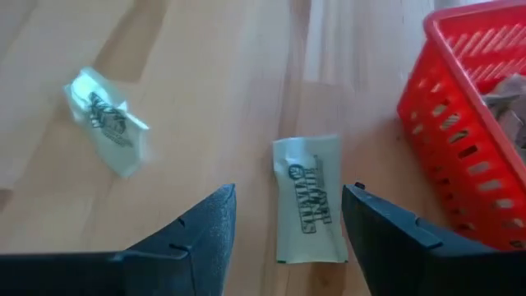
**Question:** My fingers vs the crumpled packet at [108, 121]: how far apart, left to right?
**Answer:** left: 4 inches

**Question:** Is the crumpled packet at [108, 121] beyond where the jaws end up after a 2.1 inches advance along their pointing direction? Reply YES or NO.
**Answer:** NO

